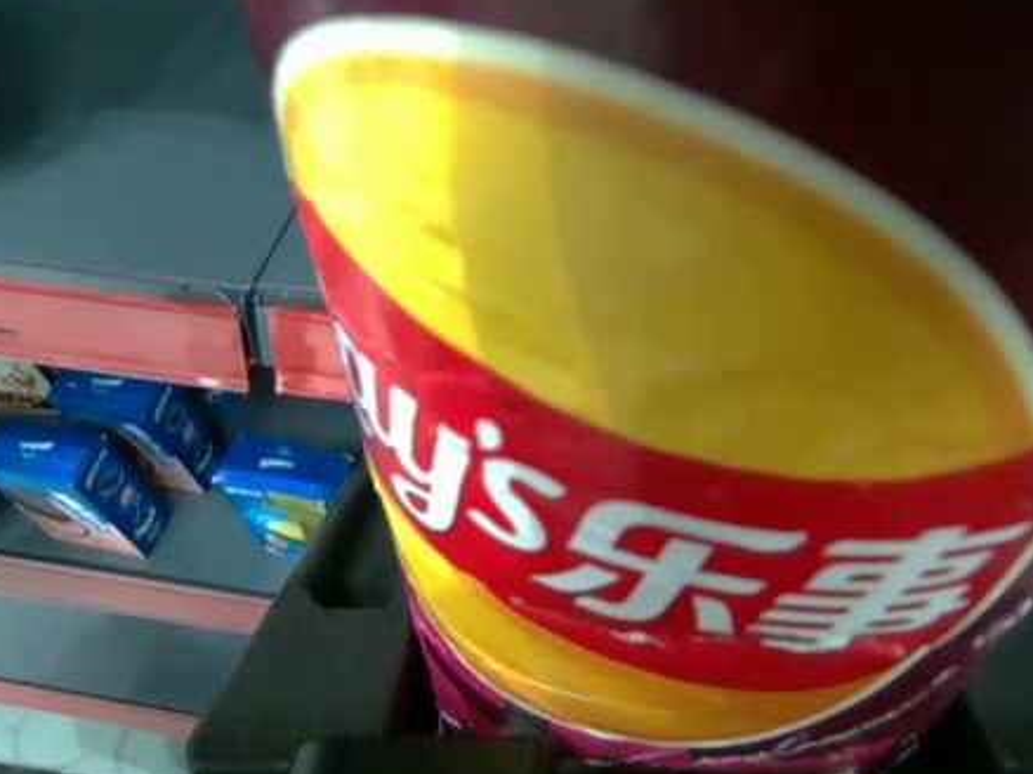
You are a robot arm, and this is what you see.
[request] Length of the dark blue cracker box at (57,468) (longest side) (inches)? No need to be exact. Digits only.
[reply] 6
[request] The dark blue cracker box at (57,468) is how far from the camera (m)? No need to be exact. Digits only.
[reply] 0.62
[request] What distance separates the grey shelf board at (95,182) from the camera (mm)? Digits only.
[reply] 403
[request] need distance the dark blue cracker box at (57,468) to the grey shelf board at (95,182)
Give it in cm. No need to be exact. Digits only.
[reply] 32
